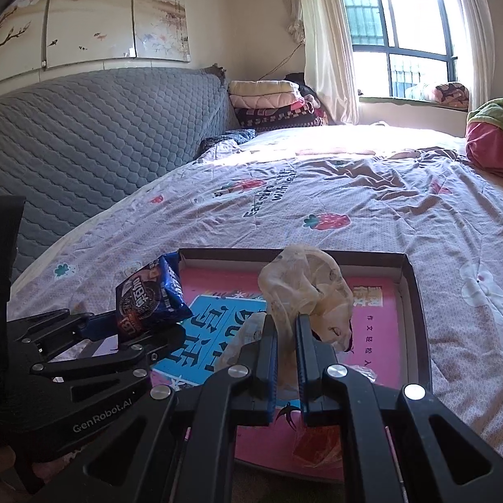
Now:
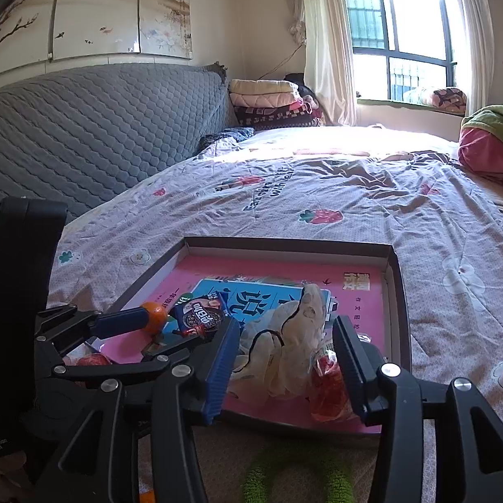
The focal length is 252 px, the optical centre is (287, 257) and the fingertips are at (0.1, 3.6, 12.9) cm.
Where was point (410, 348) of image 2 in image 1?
[430, 374]
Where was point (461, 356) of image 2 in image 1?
[482, 379]
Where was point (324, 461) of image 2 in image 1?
out of view
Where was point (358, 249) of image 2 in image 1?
[369, 259]
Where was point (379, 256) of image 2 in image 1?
[392, 266]
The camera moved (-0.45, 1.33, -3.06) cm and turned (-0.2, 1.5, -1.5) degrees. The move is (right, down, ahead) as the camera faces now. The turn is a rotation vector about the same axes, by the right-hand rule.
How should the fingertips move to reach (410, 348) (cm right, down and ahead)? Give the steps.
Same point in image 1: (430, 374)
Lens distortion: too large to triangulate
Depth: about 16.1 cm
Right of the camera: about 9.0 cm
Down from the camera: about 6.7 cm
Offset = (right, down, depth) - fingertips = (9.0, 6.7, 16.1) - (0.1, 3.6, 12.9) = (8.9, 3.1, 3.2) cm
Between the fingers? no
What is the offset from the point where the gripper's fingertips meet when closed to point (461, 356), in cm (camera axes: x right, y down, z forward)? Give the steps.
Same point in image 1: (482, 379)
Lens distortion: too large to triangulate
Depth: about 17.7 cm
Right of the camera: about 15.8 cm
Down from the camera: about 9.0 cm
Offset = (right, down, depth) - fingertips = (15.8, 9.0, 17.7) - (0.1, 3.6, 12.9) = (15.7, 5.4, 4.8) cm
Between the fingers? no
